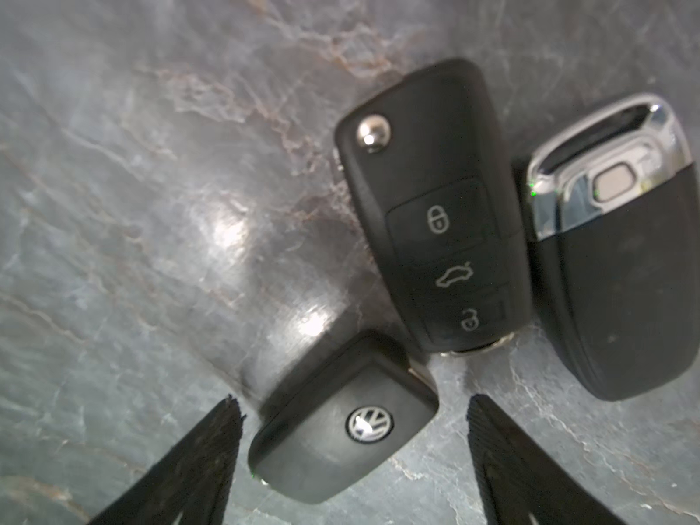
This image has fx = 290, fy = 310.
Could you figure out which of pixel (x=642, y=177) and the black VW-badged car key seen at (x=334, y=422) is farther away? The black VW-badged car key seen at (x=334, y=422) is deeper.
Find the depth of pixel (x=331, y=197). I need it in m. The camera is 0.077 meters from pixel (x=331, y=197).
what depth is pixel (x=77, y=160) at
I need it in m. I'd say 0.075 meters.
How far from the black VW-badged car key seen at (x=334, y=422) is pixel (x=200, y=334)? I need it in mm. About 49 millimeters, straight-line.
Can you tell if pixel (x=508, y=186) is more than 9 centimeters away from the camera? Nope.
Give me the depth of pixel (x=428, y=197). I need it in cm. About 6.1 centimeters.
